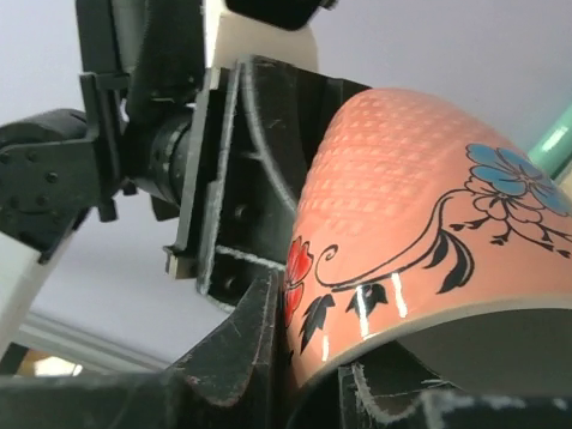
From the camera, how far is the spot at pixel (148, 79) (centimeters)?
27.0 cm.

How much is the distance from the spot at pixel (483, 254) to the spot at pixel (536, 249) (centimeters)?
1.0 cm.

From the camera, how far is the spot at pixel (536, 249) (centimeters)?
9.1 cm.

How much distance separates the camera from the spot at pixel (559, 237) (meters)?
0.095 m.

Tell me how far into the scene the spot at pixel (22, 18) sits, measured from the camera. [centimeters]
51.6 cm.

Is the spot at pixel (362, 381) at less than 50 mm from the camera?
Nope.

